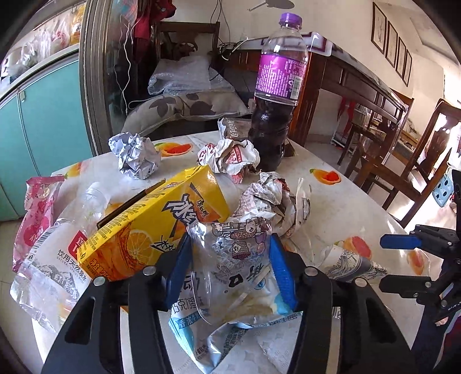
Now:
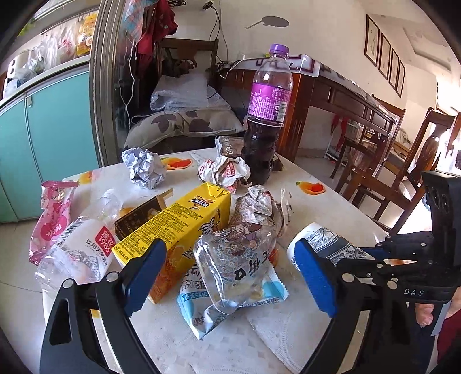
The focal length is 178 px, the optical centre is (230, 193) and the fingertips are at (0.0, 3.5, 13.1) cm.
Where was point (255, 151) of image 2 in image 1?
[265, 133]
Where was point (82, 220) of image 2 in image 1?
[59, 224]
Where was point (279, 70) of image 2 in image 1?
[292, 40]
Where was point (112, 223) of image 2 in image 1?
[93, 226]
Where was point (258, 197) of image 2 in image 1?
[267, 182]
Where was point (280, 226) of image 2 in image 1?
[291, 223]
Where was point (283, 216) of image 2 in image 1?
[297, 211]
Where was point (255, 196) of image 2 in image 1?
[263, 181]
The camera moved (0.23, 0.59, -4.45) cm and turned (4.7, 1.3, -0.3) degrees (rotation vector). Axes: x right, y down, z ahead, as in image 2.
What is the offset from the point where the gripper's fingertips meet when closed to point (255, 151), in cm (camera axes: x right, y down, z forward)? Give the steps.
Match in image 1: (265, 133)
Lens distortion: small
With the camera's turn undone = (265, 133) rotated by (-4.7, -1.3, 0.3) degrees = (260, 149)
Disparity in x = 260 - 255 = 5 px, too small to triangulate
Depth by eye ~ 29.3 cm
Right of the camera ~ 4.2 cm
Down from the camera ~ -7.2 cm
Offset = (right, down, depth) - fingertips = (4.2, -7.2, 29.3) - (0.0, 3.5, 13.1) = (4.2, -10.7, 16.2) cm
Between the fingers? no
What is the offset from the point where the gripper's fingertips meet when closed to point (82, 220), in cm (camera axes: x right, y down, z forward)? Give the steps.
Match in image 1: (59, 224)
Lens distortion: too large to triangulate
Depth by eye ~ 12.8 cm
Right of the camera ~ -14.6 cm
Down from the camera ~ 2.6 cm
Offset = (right, down, depth) - fingertips = (-14.6, 2.6, 12.8) - (0.0, 3.5, 13.1) = (-14.6, -0.9, -0.3) cm
Between the fingers? no
